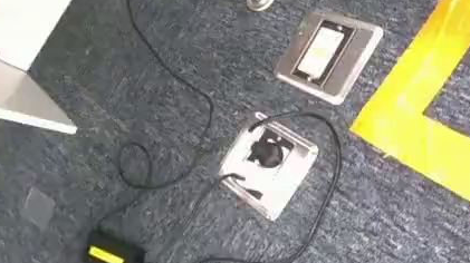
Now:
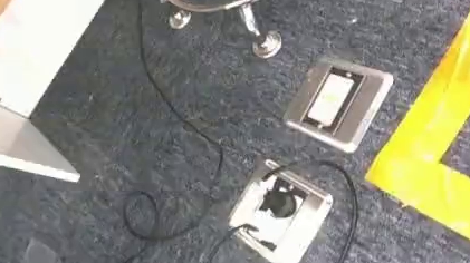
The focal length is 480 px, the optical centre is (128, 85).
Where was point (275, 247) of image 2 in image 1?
[261, 195]
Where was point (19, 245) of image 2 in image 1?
[19, 194]
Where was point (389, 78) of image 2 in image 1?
[379, 31]
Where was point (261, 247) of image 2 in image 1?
[248, 195]
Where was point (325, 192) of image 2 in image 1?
[311, 143]
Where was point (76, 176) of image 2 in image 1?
[73, 128]
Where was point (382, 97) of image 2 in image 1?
[371, 50]
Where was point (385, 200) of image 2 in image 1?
[368, 150]
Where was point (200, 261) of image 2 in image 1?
[190, 208]
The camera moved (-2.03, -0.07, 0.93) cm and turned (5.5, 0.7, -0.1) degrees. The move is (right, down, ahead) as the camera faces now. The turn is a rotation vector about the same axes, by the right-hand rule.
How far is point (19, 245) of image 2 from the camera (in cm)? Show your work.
Same point in image 1: (19, 194)
Lens distortion: small
Without the rotation = (19, 194) rotated by (-5.5, -0.7, 0.1) degrees = (10, 244)
Parallax in x = 10 - 19 = -9 px, too small to triangulate
Depth ~ 96.8 cm
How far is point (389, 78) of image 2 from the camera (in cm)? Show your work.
Same point in image 1: (379, 31)
Lens distortion: small
Without the rotation = (379, 31) rotated by (-5.5, -0.7, 0.1) degrees = (370, 78)
Parallax in x = 370 - 389 = -19 px
Pixels from centre = 370 - 128 = 242 px
Depth = (focal length * move right - pixels from centre * move ahead) / parallax = (480 * (-2.03) - 242 * 0.93) / (-19) = (-974.4 - 225.06) / (-19) = -1199.46 / (-19) = 63.1 cm
